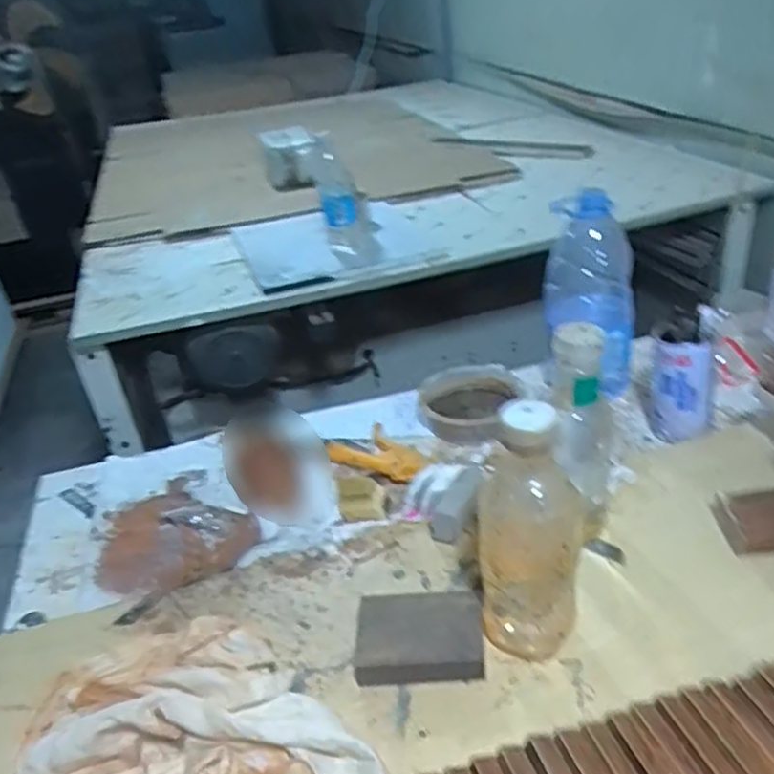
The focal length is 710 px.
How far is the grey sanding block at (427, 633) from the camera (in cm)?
56.0
